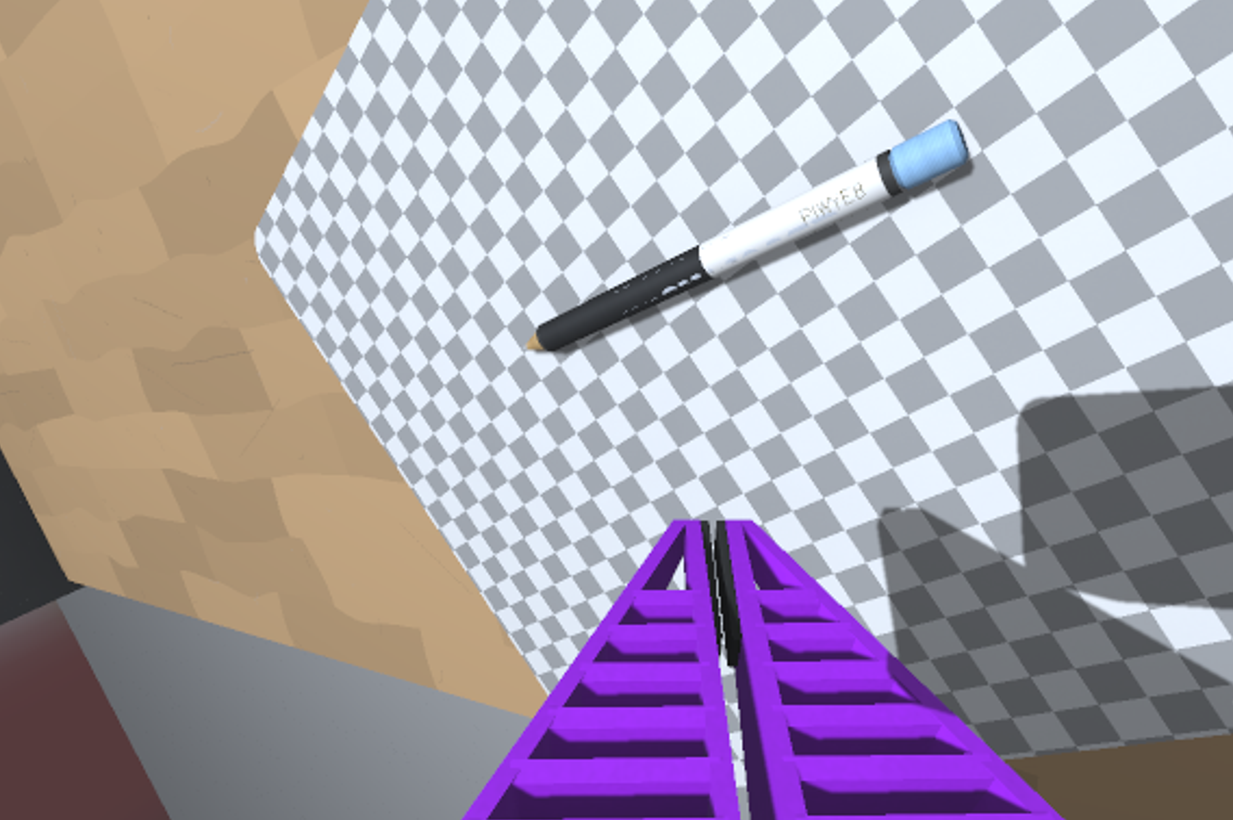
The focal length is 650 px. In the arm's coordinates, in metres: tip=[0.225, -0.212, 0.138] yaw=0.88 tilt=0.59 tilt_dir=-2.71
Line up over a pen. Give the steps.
Pen: pixel (765, 233)
Spot straight below the gripper: (857, 367)
Offset right in the image ~ -0.023 m
Offset up in the image ~ 0.031 m
Image right, in the arm's axes = (cos(yaw), sin(yaw)) = (cos(0.88), sin(0.88)) = (0.637, 0.771)
Image up, in the arm's axes = (-sin(yaw), cos(yaw)) = (-0.771, 0.637)
Move = offset right * image right + offset up * image up = -0.023 * (0.637, 0.771) + 0.031 * (-0.771, 0.637) = (-0.039, 0.002) m
New position = tip + move = (0.225, -0.212) + (-0.039, 0.002) = (0.186, -0.210) m
Length of the move = sqrt((-0.039)**2 + 0.002**2) = 0.039 m
Lined up already (within 0.02 m)? 0.039 >= 0.02, so no
